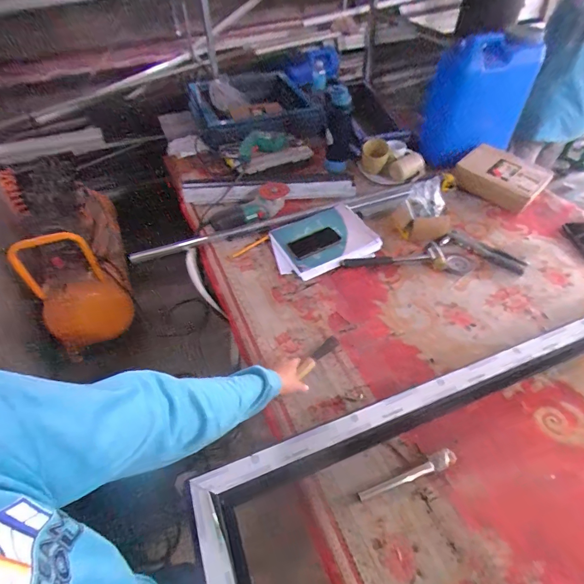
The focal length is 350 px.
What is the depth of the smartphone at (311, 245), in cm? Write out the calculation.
Edge pixels: (292, 253), (337, 233)
True span across the view ≈ 15.4 cm
Span in pixels = √((337 − 292)² + (253 − 233)²) = 49 px
Distance from the camera = focal length × true span / span in pixels = 350 × 15.4 / 49 = 110.0 cm
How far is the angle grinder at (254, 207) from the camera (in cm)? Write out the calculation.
Edge pixels: (214, 231), (288, 187)
True span across the view ≈ 29.2 cm
Span in pixels = √((288 − 214)² + (231 − 187)²) = 86 px
Distance from the camera = focal length × true span / span in pixels = 350 × 29.2 / 86 = 118.8 cm
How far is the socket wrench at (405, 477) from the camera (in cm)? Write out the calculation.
Edge pixels: (360, 501), (454, 453)
True span across the view ≈ 19.2 cm
Span in pixels = √((454 − 360)² + (501 − 453)²) = 106 px
Distance from the camera = focal length × true span / span in pixels = 350 × 19.2 / 106 = 63.4 cm
